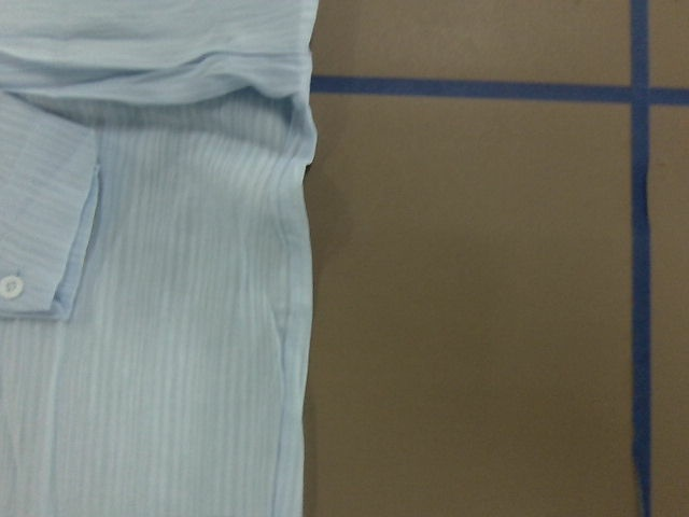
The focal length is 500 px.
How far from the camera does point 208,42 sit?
0.843 feet

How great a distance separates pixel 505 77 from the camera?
26.7 cm

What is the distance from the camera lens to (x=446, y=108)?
0.875 ft

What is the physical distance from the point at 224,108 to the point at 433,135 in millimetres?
112

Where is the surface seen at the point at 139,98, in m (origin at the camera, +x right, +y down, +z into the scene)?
(-0.107, -0.082, 0.257)

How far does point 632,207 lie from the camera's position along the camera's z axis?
261mm

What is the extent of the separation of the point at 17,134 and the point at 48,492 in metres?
0.188

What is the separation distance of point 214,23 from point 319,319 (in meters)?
0.165

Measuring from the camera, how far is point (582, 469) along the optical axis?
0.253 metres

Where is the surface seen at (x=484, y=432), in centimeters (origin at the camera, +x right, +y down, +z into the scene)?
(7.1, 9.0, 25.5)

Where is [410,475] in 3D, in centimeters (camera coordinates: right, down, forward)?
(3.3, 11.2, 25.4)

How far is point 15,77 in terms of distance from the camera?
26.4 cm

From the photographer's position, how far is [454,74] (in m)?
0.268

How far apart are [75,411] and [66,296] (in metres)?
0.060

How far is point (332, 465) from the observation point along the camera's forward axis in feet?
0.837

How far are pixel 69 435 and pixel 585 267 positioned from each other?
28.1 centimetres

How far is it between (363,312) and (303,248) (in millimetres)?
46

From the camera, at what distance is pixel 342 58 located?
0.270 meters
